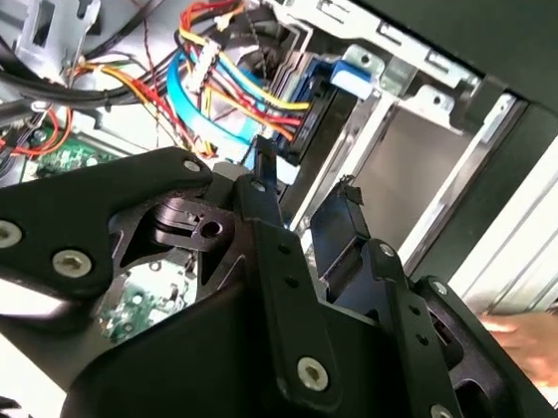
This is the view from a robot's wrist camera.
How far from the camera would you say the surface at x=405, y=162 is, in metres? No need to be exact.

Depth: 0.26 m.

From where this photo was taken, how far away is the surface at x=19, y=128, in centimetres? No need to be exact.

The depth is 29 cm.

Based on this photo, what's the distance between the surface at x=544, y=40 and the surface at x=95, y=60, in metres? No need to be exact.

The distance is about 0.28 m.

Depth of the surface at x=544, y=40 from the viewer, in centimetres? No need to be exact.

The camera is 15 cm from the surface at x=544, y=40.

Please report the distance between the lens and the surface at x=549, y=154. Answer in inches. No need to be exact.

It's 14 in away.

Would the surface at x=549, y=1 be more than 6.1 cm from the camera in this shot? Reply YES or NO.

YES

